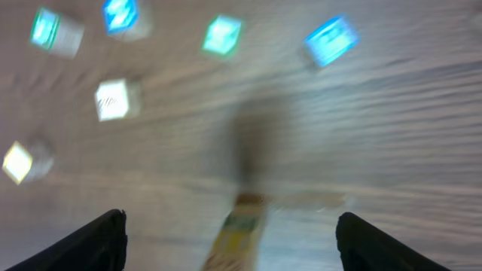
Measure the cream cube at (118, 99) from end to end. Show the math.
True size ≈ 3.8 cm
Opposite edges: (116, 80), (121, 118)
Apparent size = sqrt((121 - 116)^2 + (118 - 80)^2) = 38 px
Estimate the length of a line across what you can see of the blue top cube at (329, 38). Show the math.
True size ≈ 2.9 cm
Opposite edges: (320, 26), (341, 54)
Apparent size = sqrt((341 - 320)^2 + (54 - 26)^2) = 35 px
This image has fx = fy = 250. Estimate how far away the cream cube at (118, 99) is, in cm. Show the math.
Distance from the camera = focal length * true size / apparent size = 250 * 3.8 / 38 = 25.0 cm
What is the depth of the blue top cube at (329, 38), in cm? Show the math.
Distance from the camera = focal length * true size / apparent size = 250 * 2.9 / 35 = 20.7 cm
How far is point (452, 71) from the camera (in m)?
0.215
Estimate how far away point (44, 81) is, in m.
0.290
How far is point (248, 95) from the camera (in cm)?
24.9
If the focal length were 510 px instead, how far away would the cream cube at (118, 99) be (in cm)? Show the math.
Distance from the camera = focal length * true size / apparent size = 510 * 3.8 / 38 = 51.0 cm
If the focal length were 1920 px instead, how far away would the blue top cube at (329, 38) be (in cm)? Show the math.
Distance from the camera = focal length * true size / apparent size = 1920 * 2.9 / 35 = 159.1 cm
